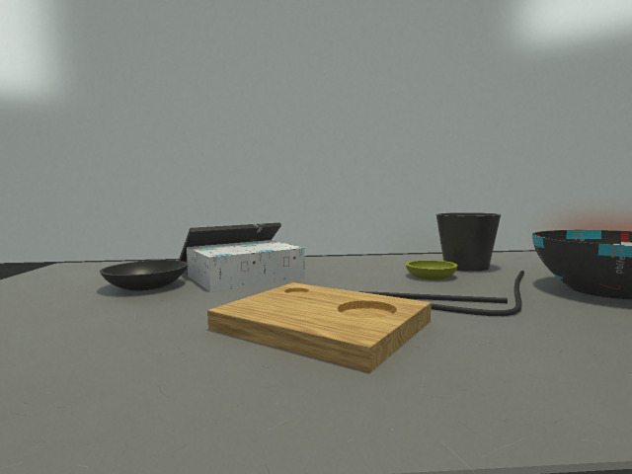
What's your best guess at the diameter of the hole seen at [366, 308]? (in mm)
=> approximately 50 mm
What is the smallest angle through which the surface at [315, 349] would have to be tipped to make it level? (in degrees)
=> approximately 90 degrees
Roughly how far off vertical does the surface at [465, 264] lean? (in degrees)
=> approximately 10 degrees
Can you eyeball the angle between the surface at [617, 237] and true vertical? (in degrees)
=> approximately 11 degrees
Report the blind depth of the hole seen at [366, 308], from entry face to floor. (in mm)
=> approximately 7 mm
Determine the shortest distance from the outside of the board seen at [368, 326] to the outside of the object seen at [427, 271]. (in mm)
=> approximately 149 mm
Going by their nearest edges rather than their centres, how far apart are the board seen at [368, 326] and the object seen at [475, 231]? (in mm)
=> approximately 236 mm
